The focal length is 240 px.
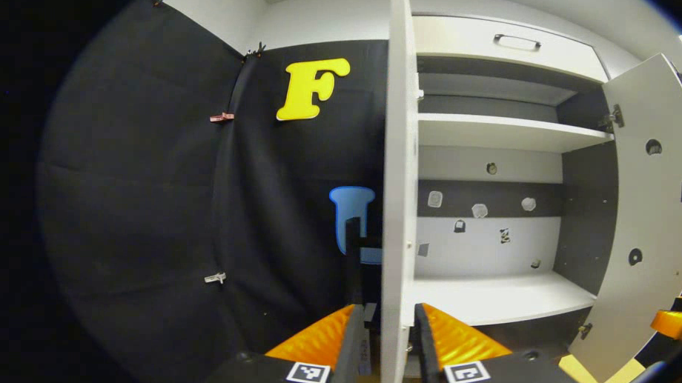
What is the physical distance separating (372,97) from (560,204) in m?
0.74

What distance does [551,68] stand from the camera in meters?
0.26

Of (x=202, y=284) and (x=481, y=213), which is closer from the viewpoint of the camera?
(x=481, y=213)

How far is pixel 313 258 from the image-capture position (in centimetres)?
81.6

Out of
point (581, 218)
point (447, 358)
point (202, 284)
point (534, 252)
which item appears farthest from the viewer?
point (202, 284)

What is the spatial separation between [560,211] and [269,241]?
3.263ft

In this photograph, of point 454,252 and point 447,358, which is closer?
point 447,358

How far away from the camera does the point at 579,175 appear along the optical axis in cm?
39.2

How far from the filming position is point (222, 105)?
859 mm

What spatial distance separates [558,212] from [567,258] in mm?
163

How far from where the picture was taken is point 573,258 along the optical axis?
15.30 inches

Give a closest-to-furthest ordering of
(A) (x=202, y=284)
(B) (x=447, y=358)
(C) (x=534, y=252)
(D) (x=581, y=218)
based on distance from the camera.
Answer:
(B) (x=447, y=358)
(D) (x=581, y=218)
(C) (x=534, y=252)
(A) (x=202, y=284)

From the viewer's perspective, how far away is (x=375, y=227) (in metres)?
0.76

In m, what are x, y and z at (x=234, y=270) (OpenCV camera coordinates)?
(-0.446, 0.350, 0.850)

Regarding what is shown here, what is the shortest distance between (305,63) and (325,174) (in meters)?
0.55

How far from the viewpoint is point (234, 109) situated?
2.863 ft

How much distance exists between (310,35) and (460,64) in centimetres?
84.1

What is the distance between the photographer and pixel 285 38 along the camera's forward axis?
36.04 inches

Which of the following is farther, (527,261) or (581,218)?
(527,261)

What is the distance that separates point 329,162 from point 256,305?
744 millimetres

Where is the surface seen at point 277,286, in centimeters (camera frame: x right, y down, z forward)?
(-26.7, 42.0, 85.7)

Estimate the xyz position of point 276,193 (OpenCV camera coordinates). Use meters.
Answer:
(-0.240, 0.009, 0.850)

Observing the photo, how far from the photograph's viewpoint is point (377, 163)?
2.492 feet
